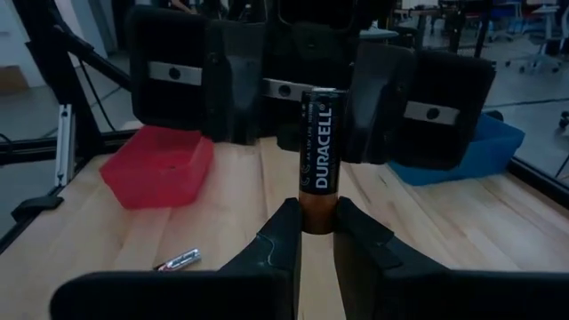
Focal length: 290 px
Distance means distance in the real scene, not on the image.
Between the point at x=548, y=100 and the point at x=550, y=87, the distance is 515 millimetres.
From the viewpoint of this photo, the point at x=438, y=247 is 331 millimetres away.
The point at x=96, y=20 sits 4354 millimetres from the camera.
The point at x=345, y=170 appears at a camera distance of 488 millimetres.
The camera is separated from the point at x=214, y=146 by 594 millimetres.
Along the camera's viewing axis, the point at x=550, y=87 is 3233 millimetres out.
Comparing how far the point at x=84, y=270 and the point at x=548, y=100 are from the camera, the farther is the point at x=548, y=100.
